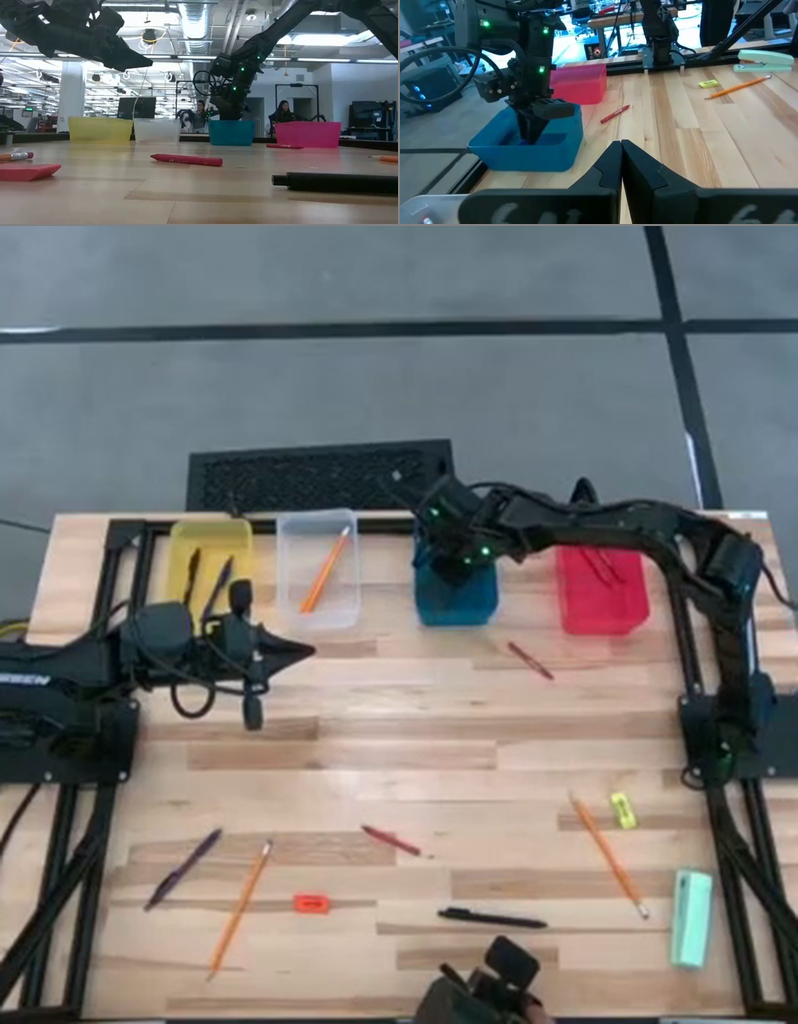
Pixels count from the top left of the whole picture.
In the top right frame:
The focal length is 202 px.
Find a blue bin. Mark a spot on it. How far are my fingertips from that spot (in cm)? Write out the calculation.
Where the fingertips would meet: pixel (619, 149), depth ~ 11.0 cm
Blue bin: pixel (524, 149), depth ~ 32.0 cm
Ahead = object depth - fingertip depth = 32.0 - 11.0 = 21.0 cm
Right of the fingertips ~ -13.2 cm
Down from the fingertips ~ 3.7 cm
Straight-line distance = sqrt(ahead**2 + right**2 + down**2) = sqrt(21.0**2 + (-13.2)**2 + 3.7**2) = 25.1 cm
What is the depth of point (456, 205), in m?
0.275
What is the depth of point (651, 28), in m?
0.569
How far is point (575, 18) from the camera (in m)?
3.502
